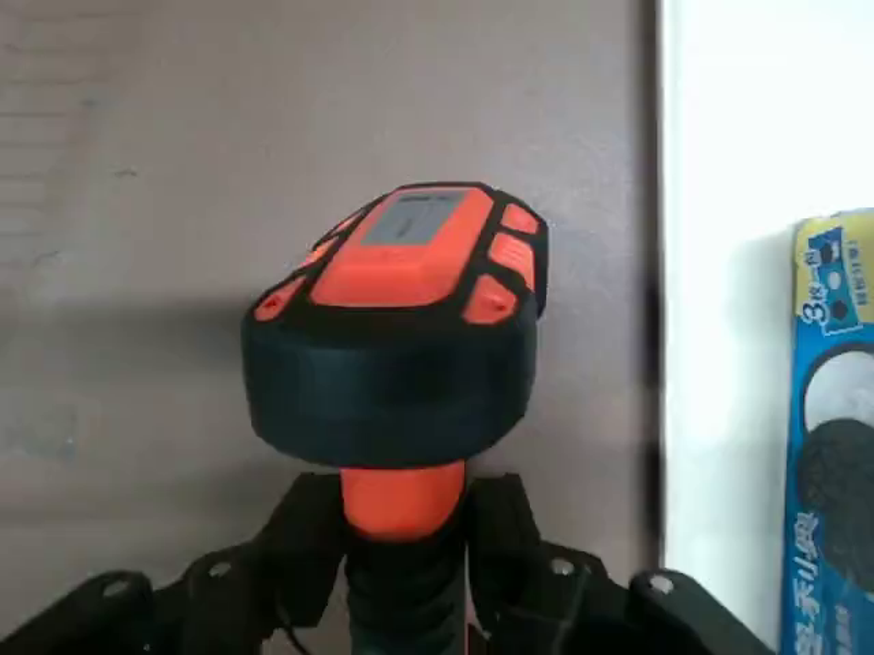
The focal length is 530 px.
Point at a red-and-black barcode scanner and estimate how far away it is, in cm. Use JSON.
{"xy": [389, 351], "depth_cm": 8.2}
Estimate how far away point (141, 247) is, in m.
0.20
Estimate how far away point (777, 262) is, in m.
0.18
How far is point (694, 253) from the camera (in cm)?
18.6
